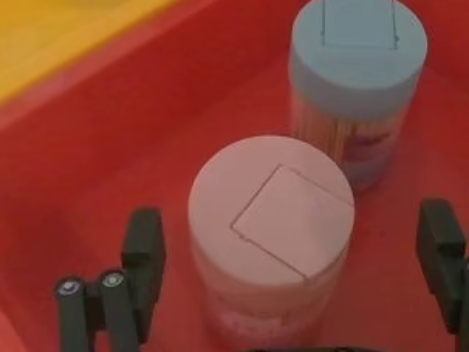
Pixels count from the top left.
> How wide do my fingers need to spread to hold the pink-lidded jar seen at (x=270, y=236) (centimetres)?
4.6 centimetres
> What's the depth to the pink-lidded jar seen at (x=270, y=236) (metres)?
0.173 metres
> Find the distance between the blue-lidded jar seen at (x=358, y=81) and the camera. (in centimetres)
21.0 centimetres
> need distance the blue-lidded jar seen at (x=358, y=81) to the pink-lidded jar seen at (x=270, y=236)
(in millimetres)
65 millimetres
